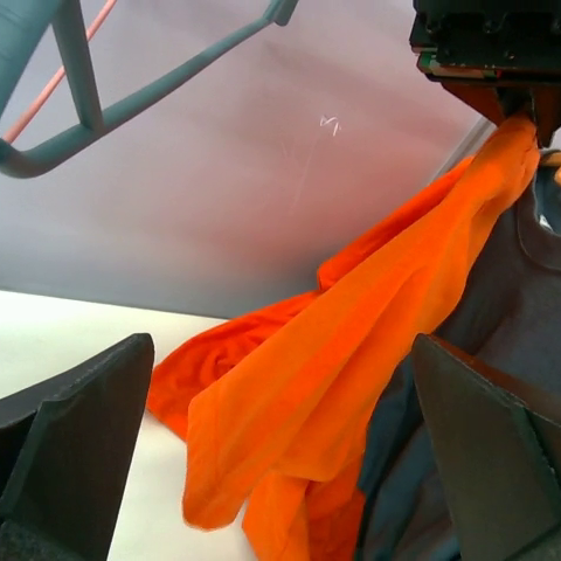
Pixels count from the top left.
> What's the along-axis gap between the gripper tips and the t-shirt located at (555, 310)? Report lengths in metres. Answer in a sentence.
The forward distance from the fingertips along the tool axis to the t-shirt located at (555, 310) is 0.122 meters.
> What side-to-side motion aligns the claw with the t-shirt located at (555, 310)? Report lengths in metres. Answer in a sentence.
The lateral shift required before the jaws line up with the t-shirt located at (555, 310) is 0.203 meters right.
